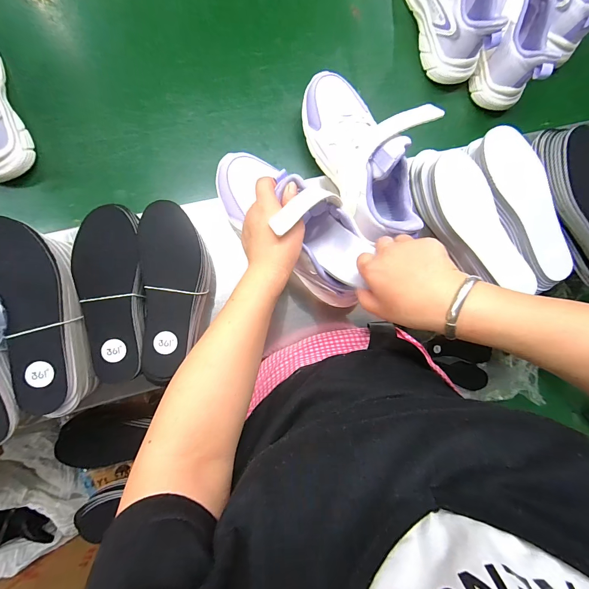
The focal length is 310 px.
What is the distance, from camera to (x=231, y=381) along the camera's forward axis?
262 mm

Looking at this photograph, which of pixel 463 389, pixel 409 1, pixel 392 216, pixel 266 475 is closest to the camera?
pixel 266 475

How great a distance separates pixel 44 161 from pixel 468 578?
1.997 feet

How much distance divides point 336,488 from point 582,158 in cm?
62.9

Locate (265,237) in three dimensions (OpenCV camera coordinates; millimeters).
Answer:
(-28, -56, 311)

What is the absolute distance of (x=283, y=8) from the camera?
48.9 cm

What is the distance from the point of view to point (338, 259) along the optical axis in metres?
0.385

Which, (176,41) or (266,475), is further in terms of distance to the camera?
(176,41)

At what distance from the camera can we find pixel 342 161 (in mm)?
402

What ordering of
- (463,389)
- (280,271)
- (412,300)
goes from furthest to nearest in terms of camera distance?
1. (463,389)
2. (280,271)
3. (412,300)

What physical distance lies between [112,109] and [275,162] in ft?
0.800

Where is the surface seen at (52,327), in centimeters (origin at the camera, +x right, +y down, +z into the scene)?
(-25.9, 3.5, 33.6)

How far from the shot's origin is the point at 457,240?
1.477 ft

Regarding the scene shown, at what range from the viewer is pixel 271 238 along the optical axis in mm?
309

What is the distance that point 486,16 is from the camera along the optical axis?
0.458m

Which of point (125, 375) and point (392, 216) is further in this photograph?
point (392, 216)

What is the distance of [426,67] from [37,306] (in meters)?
0.663

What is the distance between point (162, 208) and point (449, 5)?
494mm

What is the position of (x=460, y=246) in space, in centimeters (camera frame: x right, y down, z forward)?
(24.0, -6.9, 45.3)

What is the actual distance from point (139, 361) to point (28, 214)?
0.905 feet

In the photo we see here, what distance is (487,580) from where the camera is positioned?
117mm

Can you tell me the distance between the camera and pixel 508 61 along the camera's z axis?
18.53 inches

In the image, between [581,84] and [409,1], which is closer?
[409,1]
